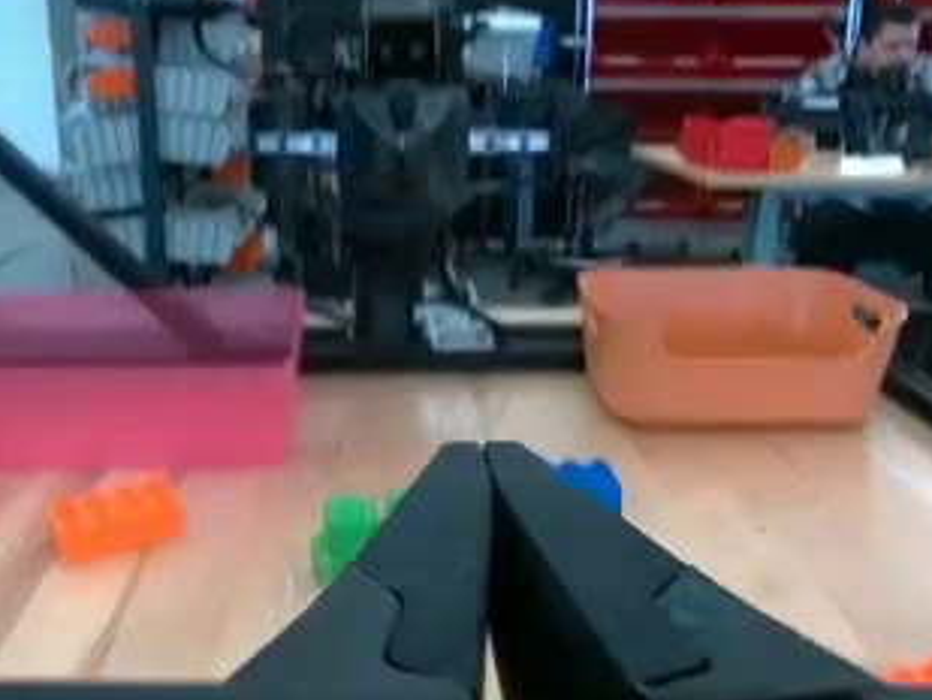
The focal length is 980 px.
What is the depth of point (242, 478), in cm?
57.4
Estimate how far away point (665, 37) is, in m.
3.836
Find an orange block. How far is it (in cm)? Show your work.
Location: (116, 520)
Edge pixels: (54, 534), (182, 502)
Size in the image = sqrt((182 - 54)^2 + (534 - 502)^2) = 132 px
Real size ≈ 6.4 cm
Depth = focal length * real size / size in the image = 980 * 6.4 / 132 = 47.5 cm
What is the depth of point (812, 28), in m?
3.804
